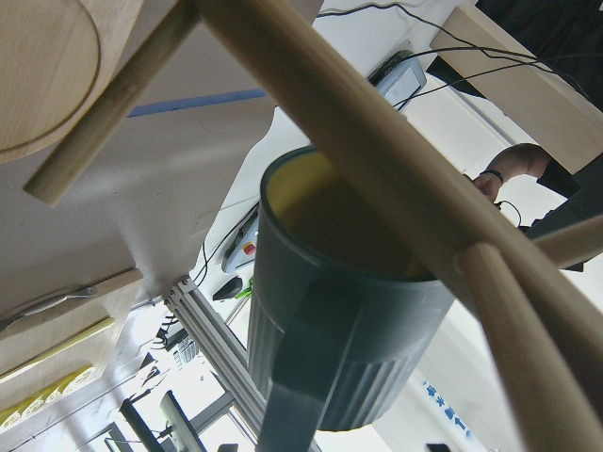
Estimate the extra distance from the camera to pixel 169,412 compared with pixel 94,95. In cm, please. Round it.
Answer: 106 cm
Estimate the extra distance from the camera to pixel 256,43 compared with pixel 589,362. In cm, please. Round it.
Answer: 3 cm
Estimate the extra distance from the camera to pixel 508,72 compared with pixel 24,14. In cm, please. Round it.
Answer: 63 cm
